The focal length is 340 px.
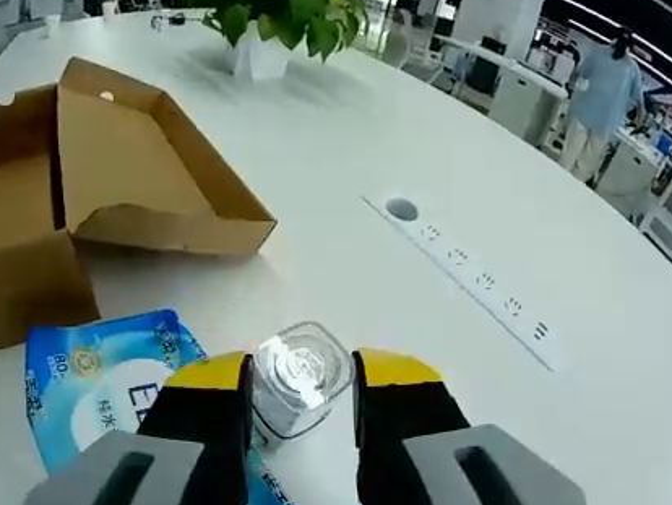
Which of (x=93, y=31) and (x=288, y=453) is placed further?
(x=93, y=31)

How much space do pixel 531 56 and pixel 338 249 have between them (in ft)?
18.521

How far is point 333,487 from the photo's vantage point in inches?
6.93

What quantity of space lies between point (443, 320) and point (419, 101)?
60.9 centimetres

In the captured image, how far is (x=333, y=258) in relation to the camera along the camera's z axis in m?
0.315

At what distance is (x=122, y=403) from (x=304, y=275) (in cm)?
18.3

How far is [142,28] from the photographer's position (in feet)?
2.795

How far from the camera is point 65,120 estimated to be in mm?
227

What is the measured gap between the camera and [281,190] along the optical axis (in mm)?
369

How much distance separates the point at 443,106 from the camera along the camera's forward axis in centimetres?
75.7

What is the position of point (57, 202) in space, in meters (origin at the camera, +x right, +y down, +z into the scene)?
(-0.282, -0.041, 0.261)

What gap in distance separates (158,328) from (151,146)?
23.1cm

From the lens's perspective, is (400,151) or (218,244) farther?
(400,151)

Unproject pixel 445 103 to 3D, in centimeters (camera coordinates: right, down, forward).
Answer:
(29.0, -37.1, 78.6)

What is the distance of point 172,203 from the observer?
26.2cm

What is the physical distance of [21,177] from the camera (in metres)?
0.264

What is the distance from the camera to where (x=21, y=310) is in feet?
0.494

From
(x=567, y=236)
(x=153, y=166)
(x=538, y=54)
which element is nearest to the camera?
(x=153, y=166)

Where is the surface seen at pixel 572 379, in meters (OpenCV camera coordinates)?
(0.238, 0.136, 0.267)

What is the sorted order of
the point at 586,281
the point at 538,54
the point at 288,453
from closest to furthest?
the point at 288,453 → the point at 586,281 → the point at 538,54

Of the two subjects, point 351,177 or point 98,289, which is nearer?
point 98,289

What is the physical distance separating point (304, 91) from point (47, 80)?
1.868ft

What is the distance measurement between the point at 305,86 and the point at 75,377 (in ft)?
2.119
